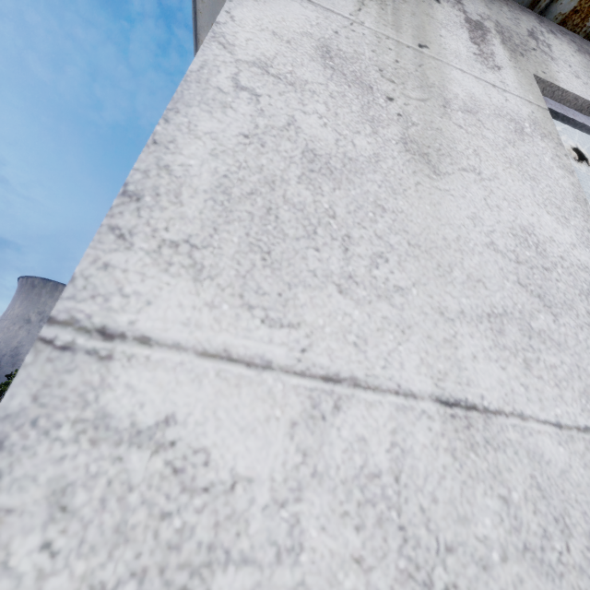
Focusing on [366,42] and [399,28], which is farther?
[399,28]

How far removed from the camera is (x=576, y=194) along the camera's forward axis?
1.08 metres

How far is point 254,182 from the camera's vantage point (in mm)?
667

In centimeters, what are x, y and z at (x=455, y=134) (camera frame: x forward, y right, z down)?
(101, 55, -55)

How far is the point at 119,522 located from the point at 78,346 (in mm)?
243

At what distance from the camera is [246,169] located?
0.68 meters

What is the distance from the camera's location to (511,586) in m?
0.47

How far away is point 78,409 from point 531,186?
136cm

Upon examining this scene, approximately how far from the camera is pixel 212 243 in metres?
0.57

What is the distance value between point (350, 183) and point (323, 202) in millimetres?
113

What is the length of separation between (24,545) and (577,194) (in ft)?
5.46

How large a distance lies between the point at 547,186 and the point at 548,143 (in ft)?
1.00

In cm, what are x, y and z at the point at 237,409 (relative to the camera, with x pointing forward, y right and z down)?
(46, -9, 18)

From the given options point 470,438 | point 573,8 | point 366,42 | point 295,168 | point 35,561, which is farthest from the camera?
point 573,8

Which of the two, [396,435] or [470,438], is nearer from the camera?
[396,435]

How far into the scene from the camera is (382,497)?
18.5 inches

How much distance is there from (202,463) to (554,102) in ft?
7.43

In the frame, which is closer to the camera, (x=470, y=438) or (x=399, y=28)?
(x=470, y=438)

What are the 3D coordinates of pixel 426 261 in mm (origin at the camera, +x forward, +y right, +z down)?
(717, 319, -82)

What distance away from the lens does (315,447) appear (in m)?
0.47

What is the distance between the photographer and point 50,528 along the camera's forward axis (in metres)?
0.35

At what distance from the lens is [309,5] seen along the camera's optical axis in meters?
1.10

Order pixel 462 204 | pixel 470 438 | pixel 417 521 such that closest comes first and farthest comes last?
pixel 417 521
pixel 470 438
pixel 462 204
